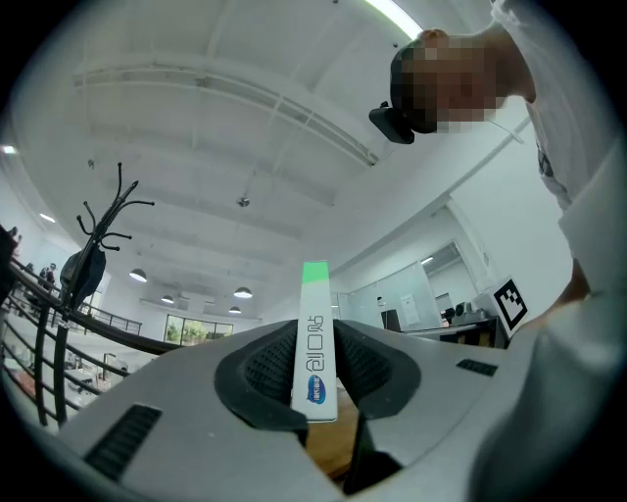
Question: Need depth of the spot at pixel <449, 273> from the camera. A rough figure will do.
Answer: Close to 547 centimetres.

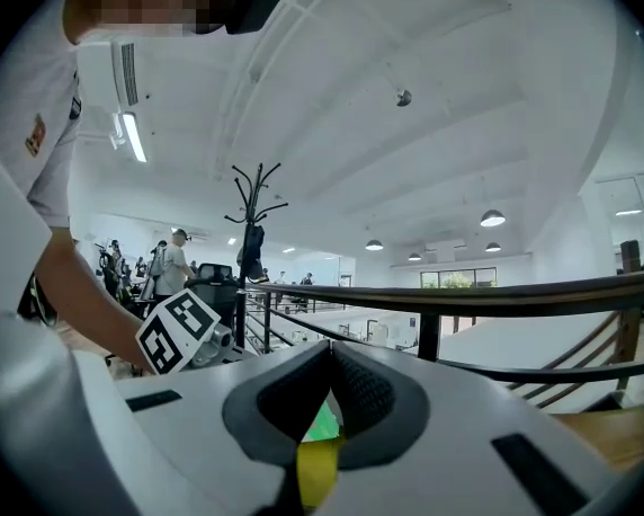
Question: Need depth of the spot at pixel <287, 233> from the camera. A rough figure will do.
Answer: Close to 607 centimetres.

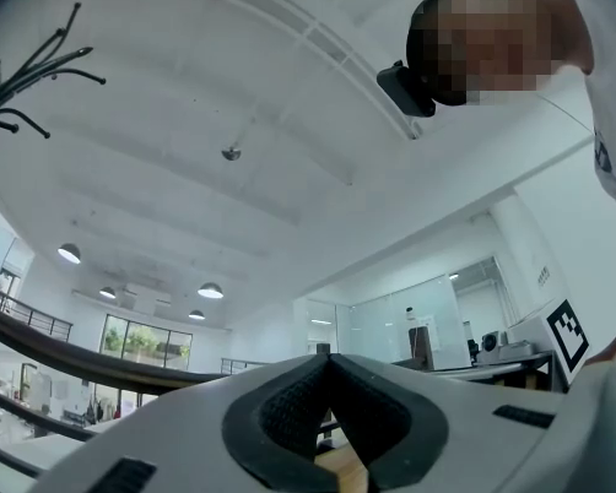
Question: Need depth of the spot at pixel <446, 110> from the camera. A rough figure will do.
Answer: Close to 201 centimetres.

